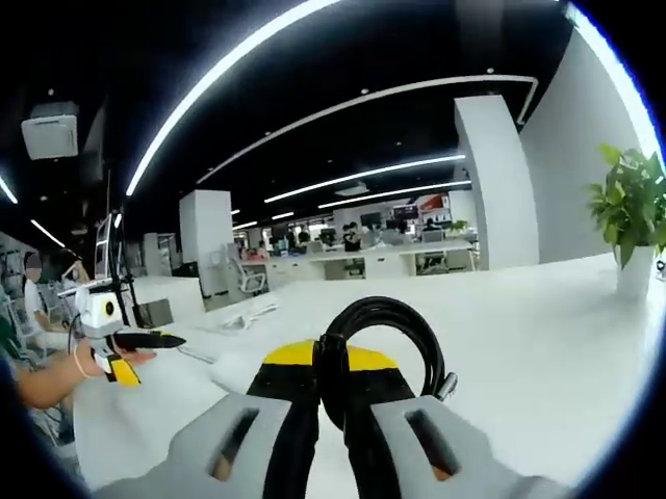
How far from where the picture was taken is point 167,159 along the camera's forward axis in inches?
114.63

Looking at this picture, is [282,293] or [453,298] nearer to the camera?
[453,298]

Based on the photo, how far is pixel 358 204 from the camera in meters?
5.126

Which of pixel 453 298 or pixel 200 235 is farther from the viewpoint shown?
pixel 200 235

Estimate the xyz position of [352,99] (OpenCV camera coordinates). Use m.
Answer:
(0.270, -1.915, 2.324)

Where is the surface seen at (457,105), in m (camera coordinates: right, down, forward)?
(1.658, -1.892, 2.071)

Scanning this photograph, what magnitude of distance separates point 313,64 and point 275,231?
378.7cm

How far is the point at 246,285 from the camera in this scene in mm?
3136

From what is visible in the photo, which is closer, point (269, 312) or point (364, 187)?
point (269, 312)

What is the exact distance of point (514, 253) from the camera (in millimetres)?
1980

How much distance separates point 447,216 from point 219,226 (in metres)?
5.384

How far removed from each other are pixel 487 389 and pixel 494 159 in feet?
9.586

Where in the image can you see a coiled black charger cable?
[408, 324]

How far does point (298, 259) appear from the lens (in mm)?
3133

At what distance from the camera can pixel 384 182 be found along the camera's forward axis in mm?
5047

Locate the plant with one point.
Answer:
[630, 213]

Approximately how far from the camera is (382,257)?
2.391 m

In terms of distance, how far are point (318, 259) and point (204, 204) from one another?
3.352 metres

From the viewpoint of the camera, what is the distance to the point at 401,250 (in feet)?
8.382
